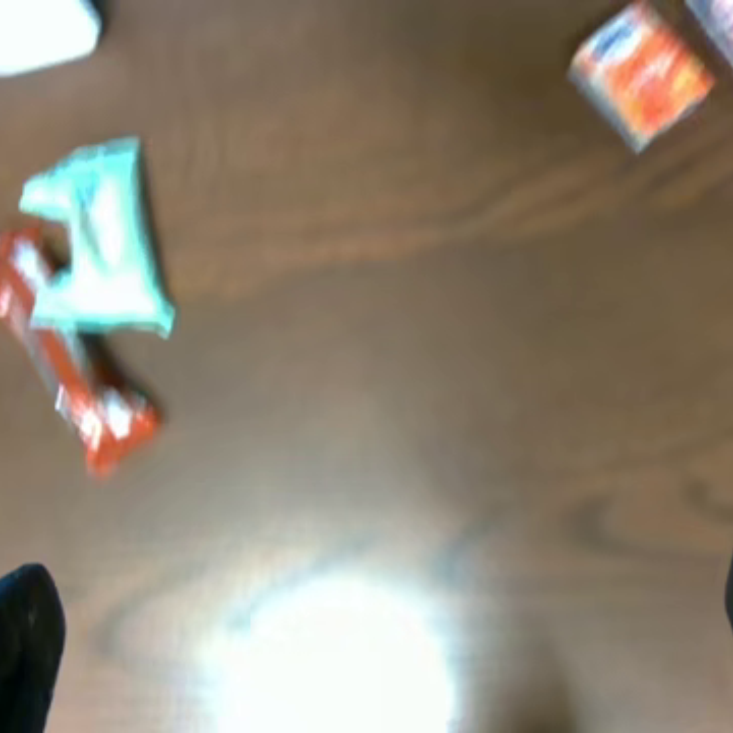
**From which side should air be blown at the small orange box at column 640, row 78 to move it away from the photo's middle, right or left?**
left

**Suppose the packet at column 110, row 416 gets flicked horizontally so it leaves the picture as soon as possible. Does it go left or right?**
left

